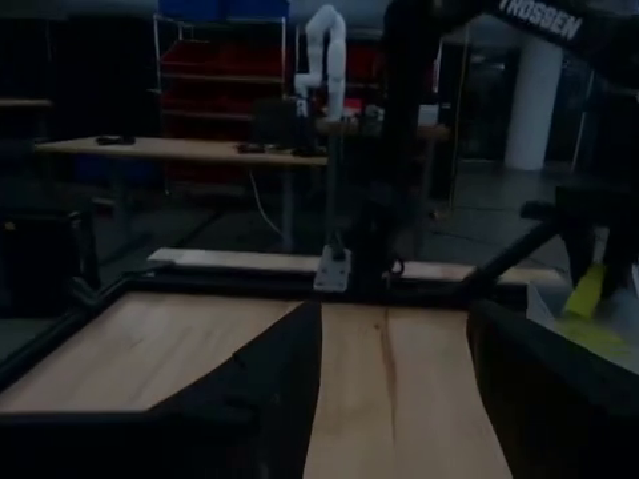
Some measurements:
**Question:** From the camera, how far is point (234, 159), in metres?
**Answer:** 2.679 metres

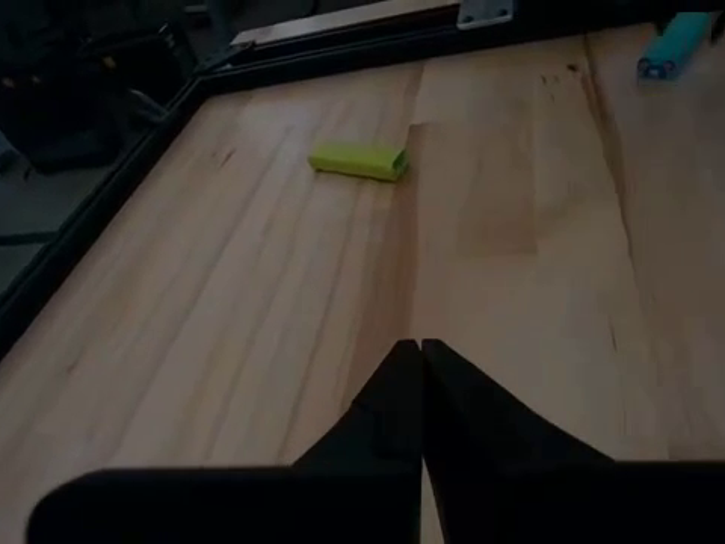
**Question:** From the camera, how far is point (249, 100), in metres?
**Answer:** 0.512 metres

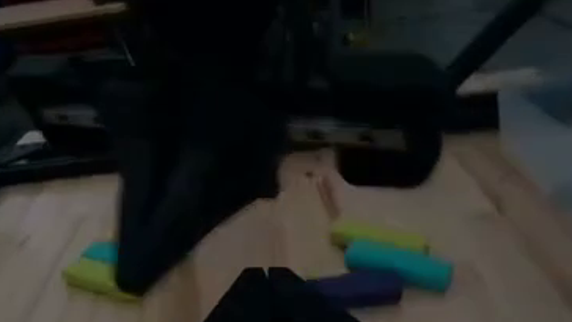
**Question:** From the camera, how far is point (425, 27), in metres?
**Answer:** 3.876 metres

